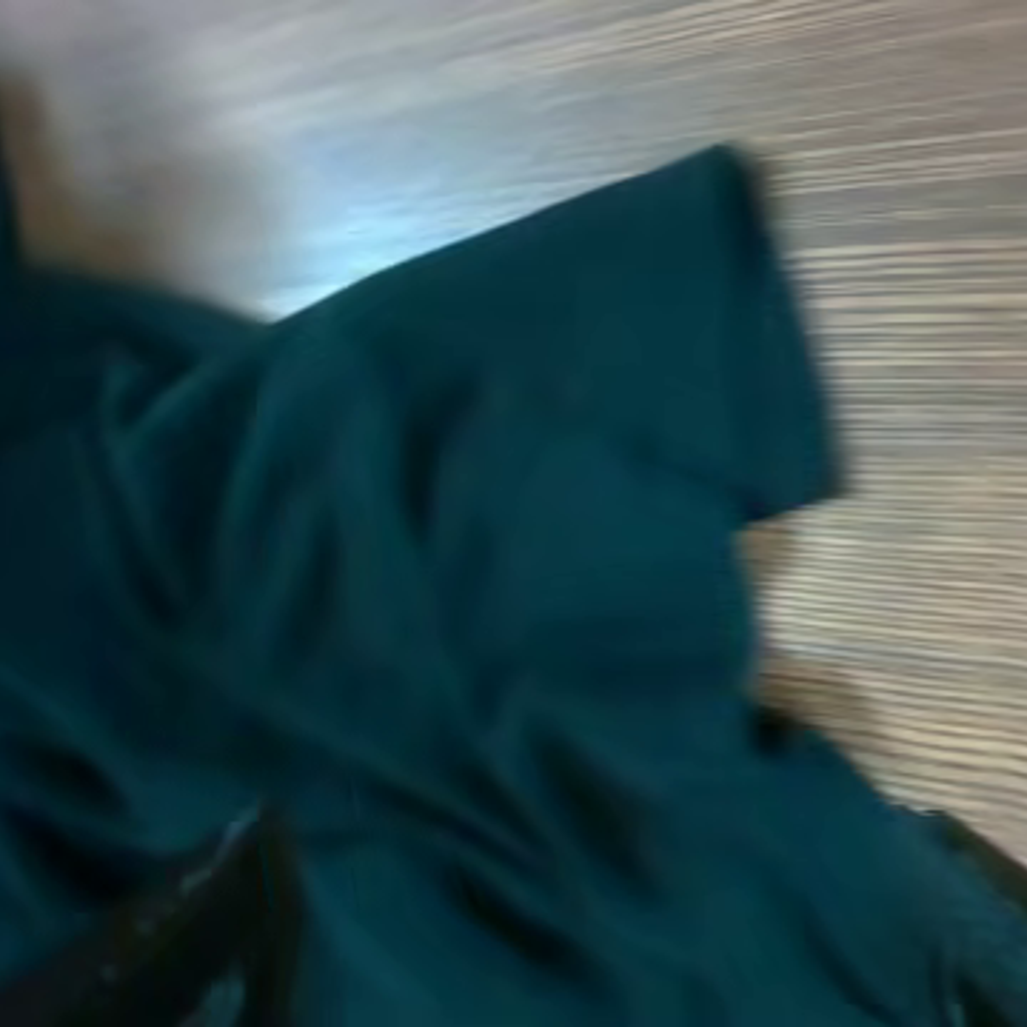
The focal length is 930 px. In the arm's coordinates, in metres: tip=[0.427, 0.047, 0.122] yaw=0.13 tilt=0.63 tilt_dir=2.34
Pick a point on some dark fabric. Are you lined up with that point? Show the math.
Dark fabric: pixel (212, 566)
Spot straight below the gripper: (843, 695)
Gap right in the image ≈ -0.202 m
Gap up in the image ≈ 0.029 m
Image right, in the arm's axes = (cos(yaw), sin(yaw)) = (cos(0.13), sin(0.13)) = (0.992, 0.130)
Image up, in the arm's axes = (-sin(yaw), cos(yaw)) = (-0.130, 0.992)
Move = gap right × image right + gap up × image up = -0.202 × (0.992, 0.130) + 0.029 × (-0.130, 0.992) = (-0.204, 0.003) m
Target = tip + move = (0.427, 0.047) + (-0.204, 0.003) = (0.223, 0.050) m
Distance to move = √((-0.204)² + 0.003²) = 0.204 m
Lined up (within 0.02 m)? 0.204 ≥ 0.02, so no
